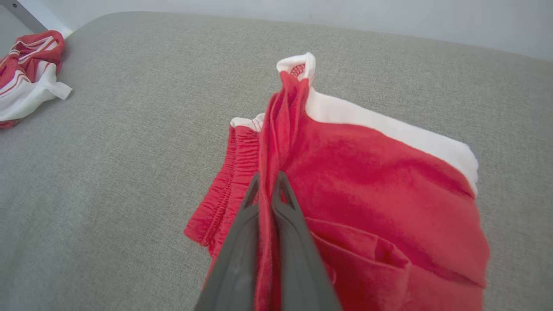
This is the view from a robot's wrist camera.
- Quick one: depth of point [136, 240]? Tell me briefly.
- Around 17.3 cm.
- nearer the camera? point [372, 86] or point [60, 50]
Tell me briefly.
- Point [372, 86] is in front.
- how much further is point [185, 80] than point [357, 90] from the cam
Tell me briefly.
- Close to 4.0 cm.
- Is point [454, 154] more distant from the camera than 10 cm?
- Yes
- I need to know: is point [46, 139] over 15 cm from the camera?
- Yes
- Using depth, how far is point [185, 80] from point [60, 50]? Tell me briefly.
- Close to 30.5 cm.
